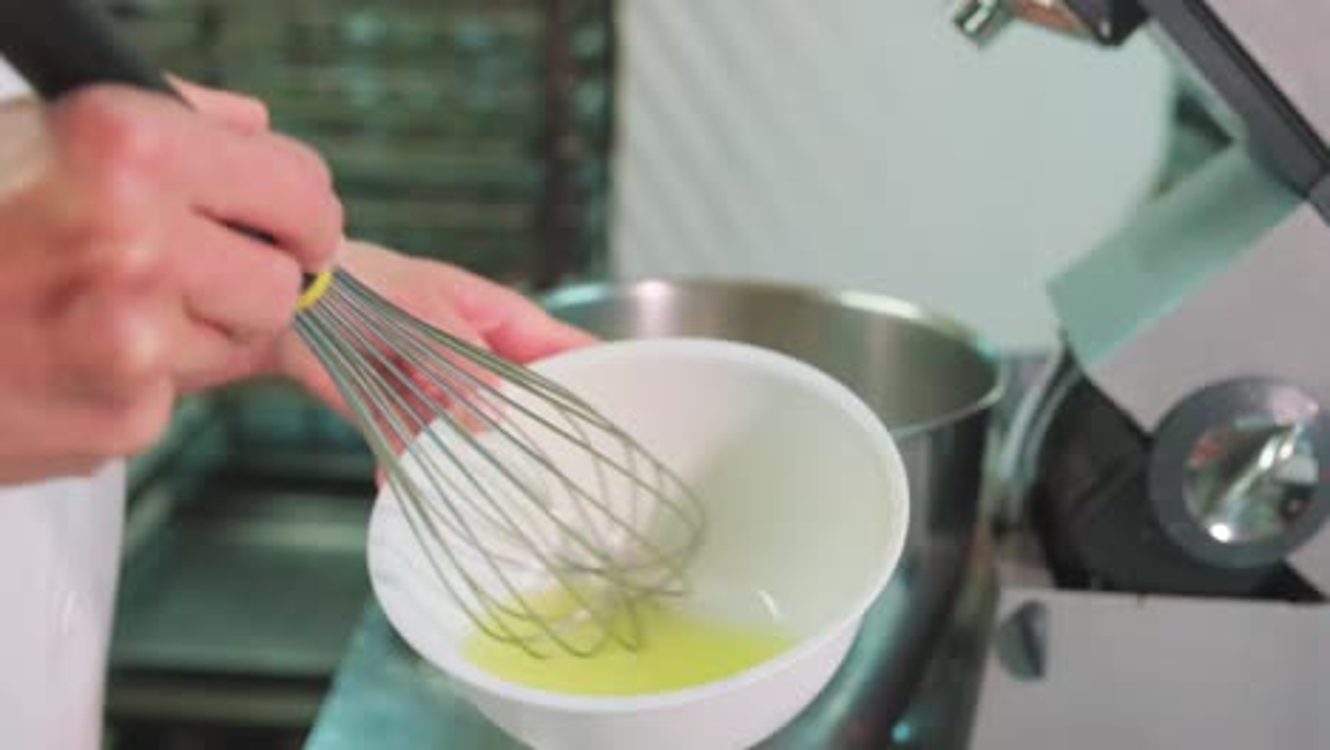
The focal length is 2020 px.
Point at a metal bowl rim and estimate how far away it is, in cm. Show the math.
Position in the image: (828, 299)
Endpoints: (544, 294), (1004, 367)
Span in the image = √((1004 - 544)² + (367 - 294)²) = 466 px
Physical span ≈ 21.8 cm
Depth = focal length × physical span / span in the image = 2020 × 21.8 / 466 = 94.5 cm
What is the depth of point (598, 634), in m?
0.801
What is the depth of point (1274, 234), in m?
0.730
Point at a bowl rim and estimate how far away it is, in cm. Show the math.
Position in the image: (771, 663)
Endpoints: (481, 691), (885, 430)
Span in the image = √((885 - 481)² + (691 - 430)²) = 481 px
Physical span ≈ 17.3 cm
Depth = focal length × physical span / span in the image = 2020 × 17.3 / 481 = 72.7 cm
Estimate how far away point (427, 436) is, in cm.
76.4
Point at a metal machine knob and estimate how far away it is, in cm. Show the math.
Position in the image: (1251, 481)
Endpoints: (1192, 512), (1314, 447)
Span in the image = √((1314 - 1192)² + (512 - 447)²) = 138 px
Physical span ≈ 5.2 cm
Depth = focal length × physical span / span in the image = 2020 × 5.2 / 138 = 76.1 cm
